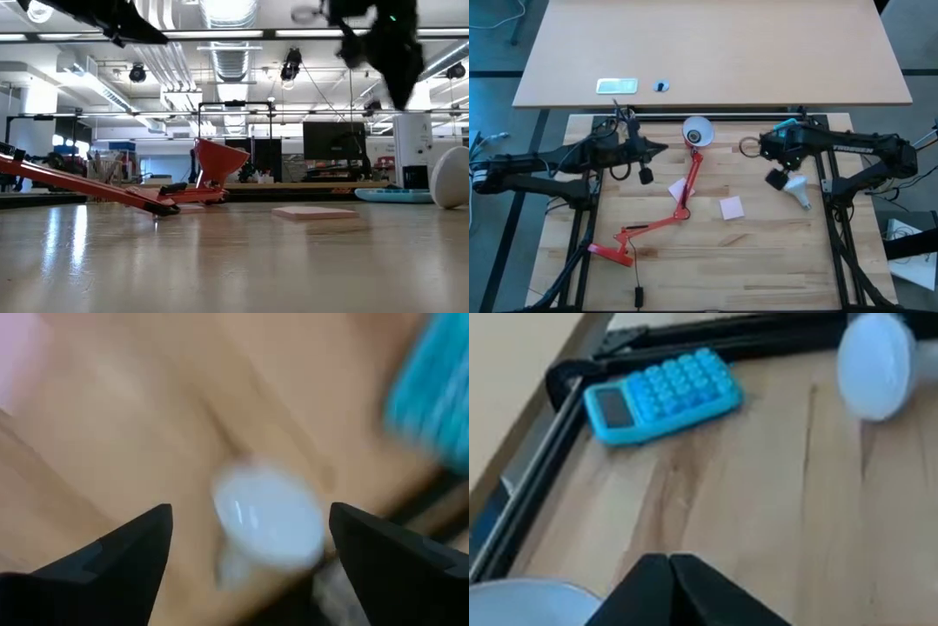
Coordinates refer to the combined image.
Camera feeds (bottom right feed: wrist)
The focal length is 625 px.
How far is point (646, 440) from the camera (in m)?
0.631
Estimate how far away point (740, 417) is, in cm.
61.6
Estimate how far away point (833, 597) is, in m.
0.427
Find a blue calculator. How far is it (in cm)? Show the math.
Pixel: (662, 396)
Opposite edges: (589, 423), (733, 375)
Size in the image = sqrt((733 - 589)**2 + (423 - 375)**2) = 152 px
Physical size ~ 15.5 cm
Distance from the camera = focal length * physical size / size in the image = 625 * 15.5 / 152 = 63.7 cm
